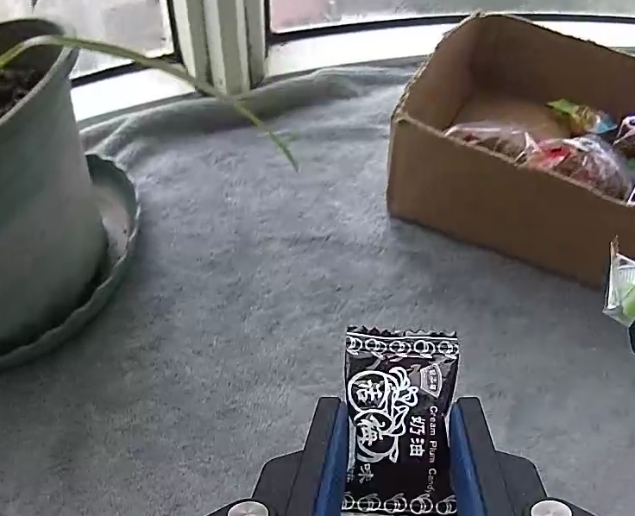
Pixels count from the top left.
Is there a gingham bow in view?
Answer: No.
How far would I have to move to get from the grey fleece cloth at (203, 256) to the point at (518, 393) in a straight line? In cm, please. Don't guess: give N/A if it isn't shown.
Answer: Close to 16.5cm.
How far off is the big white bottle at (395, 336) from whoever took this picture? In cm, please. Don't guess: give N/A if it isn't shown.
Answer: N/A
